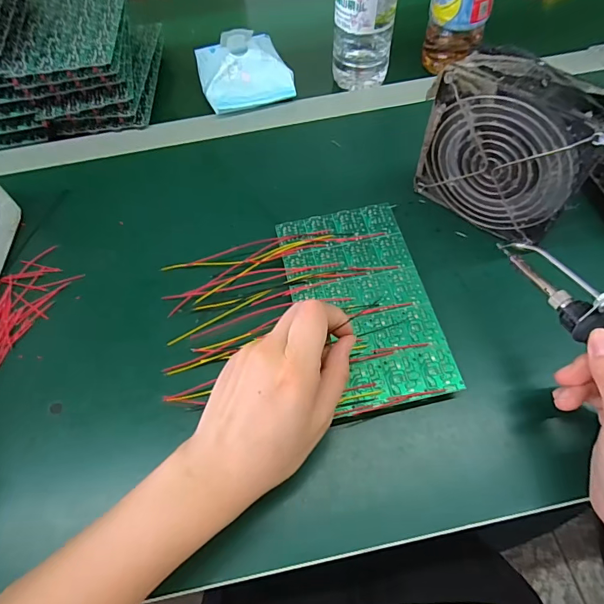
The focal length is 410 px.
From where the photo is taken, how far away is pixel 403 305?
318 millimetres

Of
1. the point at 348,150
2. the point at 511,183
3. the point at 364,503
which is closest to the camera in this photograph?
the point at 364,503

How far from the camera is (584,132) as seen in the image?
10.27 inches

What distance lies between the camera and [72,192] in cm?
40.8

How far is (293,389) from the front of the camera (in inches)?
8.59

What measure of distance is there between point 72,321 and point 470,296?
1.060 ft

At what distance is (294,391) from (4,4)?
1.633ft

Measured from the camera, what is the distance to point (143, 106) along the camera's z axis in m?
0.465

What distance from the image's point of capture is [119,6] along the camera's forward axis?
0.444 m

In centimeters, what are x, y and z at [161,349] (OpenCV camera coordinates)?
(-11.0, 3.7, 32.4)

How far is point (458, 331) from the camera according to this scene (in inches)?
12.80

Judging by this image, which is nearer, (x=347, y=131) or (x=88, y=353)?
(x=88, y=353)

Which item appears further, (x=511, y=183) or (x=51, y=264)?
(x=51, y=264)

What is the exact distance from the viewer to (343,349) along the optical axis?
0.254 metres

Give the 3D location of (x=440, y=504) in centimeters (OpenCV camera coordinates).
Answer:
(8.8, 12.9, 26.5)

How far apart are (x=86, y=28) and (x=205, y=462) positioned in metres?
0.446

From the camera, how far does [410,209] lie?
38.1 centimetres

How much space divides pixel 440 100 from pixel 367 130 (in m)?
0.127

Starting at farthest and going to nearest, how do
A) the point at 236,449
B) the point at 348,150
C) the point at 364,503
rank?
the point at 348,150 > the point at 364,503 > the point at 236,449

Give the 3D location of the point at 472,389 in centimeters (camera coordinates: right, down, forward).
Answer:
(12.5, 6.4, 30.4)

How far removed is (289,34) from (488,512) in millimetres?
827

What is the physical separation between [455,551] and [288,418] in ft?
1.034

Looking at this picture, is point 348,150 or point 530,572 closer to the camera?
point 348,150
